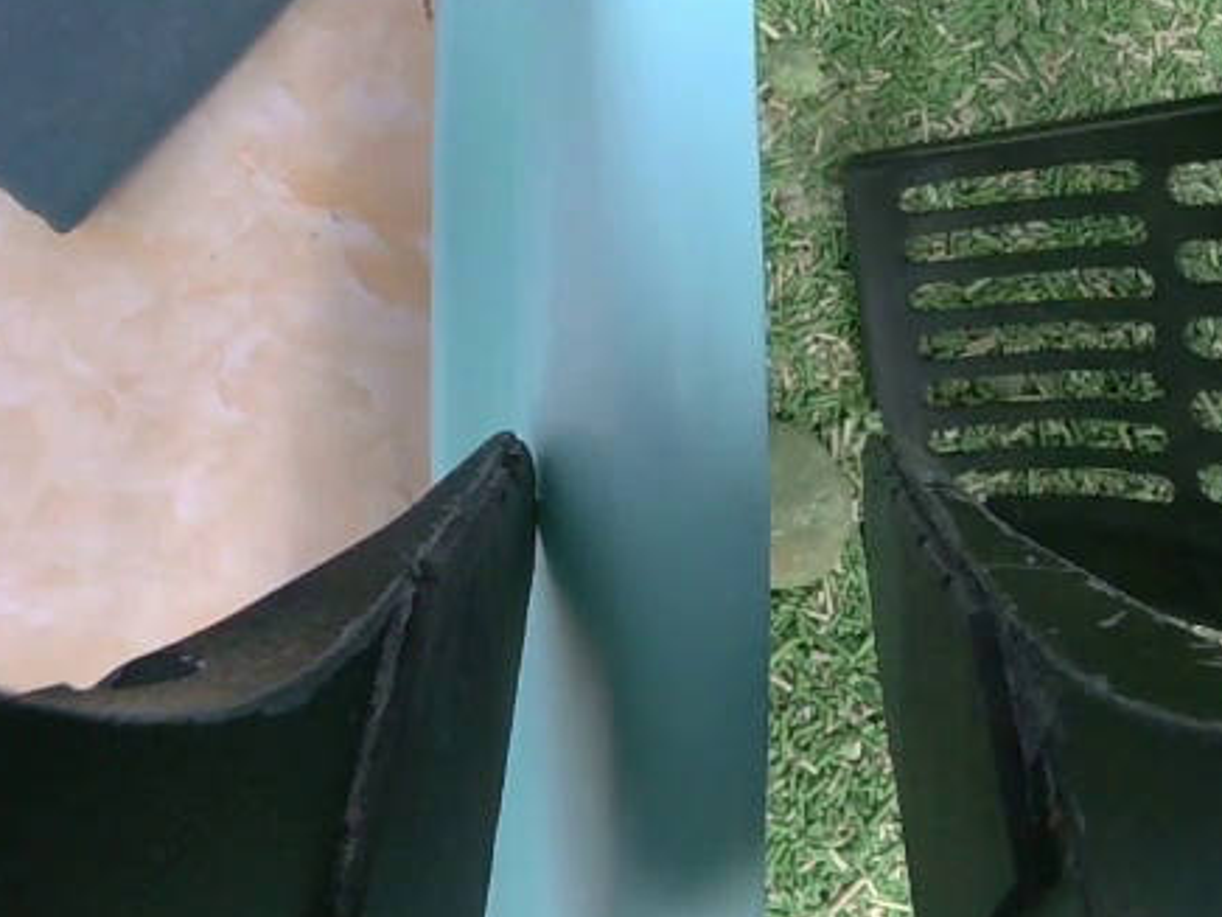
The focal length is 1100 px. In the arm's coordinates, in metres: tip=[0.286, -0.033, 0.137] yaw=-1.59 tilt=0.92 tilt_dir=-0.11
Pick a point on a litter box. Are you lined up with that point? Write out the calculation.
Litter box: pixel (598, 293)
Where the gripper would land if lowered vertically: (702, 465)
Gap right in the image ≈ -0.014 m
Gap up in the image ≈ 0.022 m
Image right, in the arm's axes = (cos(yaw), sin(yaw)) = (cos(-1.59), sin(-1.59)) = (-0.019, -1.000)
Image up, in the arm's axes = (-sin(yaw), cos(yaw)) = (1.000, -0.019)
Move = gap right * image right + gap up * image up = -0.014 * (-0.019, -1.000) + 0.022 * (1.000, -0.019) = (0.022, 0.014) m
Target = tip + move = (0.286, -0.033) + (0.022, 0.014) = (0.308, -0.019) m
Length of the move = sqrt(0.022^2 + 0.014^2) = 0.026 m
Lined up (within 0.02 m)? 0.026 >= 0.02, so no
